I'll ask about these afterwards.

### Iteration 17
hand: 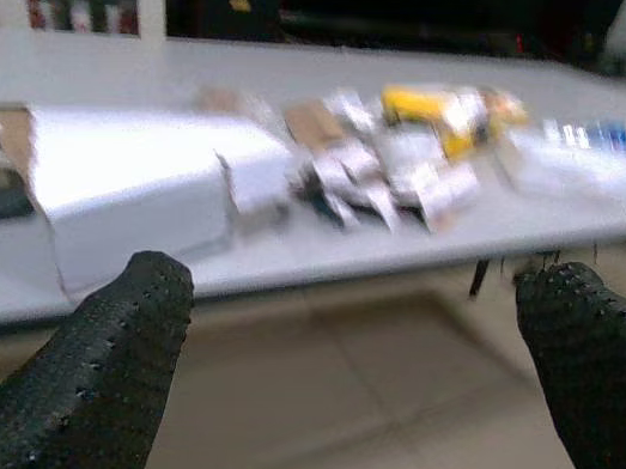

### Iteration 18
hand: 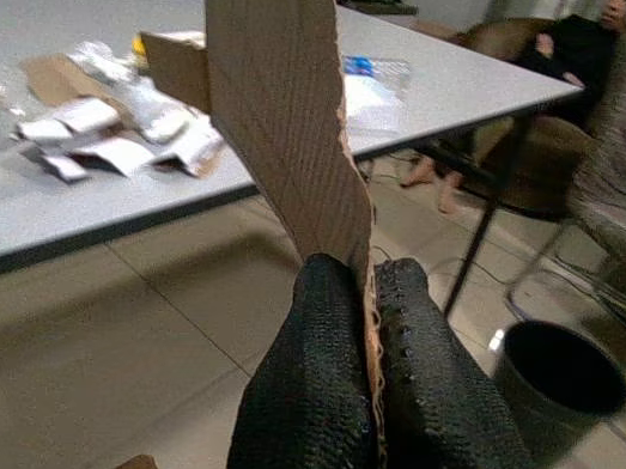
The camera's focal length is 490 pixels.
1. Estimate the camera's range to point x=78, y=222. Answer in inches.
12.2 inches
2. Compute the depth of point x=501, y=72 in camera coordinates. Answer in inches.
34.6 inches
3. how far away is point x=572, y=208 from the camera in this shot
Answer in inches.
47.3 inches
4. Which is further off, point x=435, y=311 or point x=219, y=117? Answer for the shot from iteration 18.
Point x=219, y=117
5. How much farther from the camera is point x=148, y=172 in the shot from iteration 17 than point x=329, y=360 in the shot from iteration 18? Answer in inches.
7.8 inches
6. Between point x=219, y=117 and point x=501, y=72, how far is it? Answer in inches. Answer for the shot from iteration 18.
33.0 inches
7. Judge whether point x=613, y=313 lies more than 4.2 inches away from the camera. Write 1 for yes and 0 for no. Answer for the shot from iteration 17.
0
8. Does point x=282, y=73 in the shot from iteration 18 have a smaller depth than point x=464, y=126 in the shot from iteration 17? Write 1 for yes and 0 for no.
1
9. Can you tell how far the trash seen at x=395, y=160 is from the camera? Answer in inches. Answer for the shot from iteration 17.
16.0 inches
